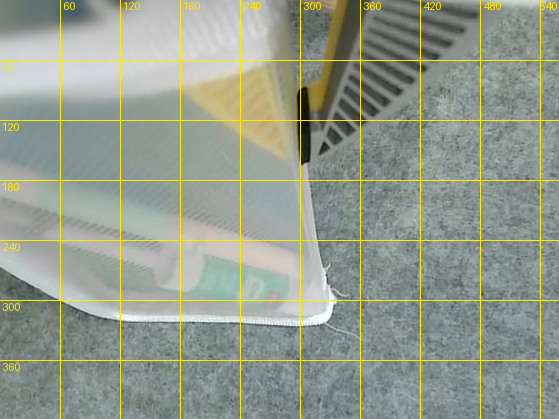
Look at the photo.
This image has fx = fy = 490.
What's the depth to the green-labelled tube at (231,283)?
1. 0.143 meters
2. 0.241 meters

2

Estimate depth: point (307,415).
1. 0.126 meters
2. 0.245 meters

2

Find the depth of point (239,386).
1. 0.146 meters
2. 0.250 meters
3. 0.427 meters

2

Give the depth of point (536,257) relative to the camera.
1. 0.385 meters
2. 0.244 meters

2

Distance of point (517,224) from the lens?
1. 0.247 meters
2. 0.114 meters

1

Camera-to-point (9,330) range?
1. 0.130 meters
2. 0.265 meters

2

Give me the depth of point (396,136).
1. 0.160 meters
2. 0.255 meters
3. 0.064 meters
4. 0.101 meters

2

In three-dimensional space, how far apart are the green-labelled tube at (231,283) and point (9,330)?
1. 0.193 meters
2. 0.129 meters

2

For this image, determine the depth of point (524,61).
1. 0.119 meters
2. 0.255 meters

2

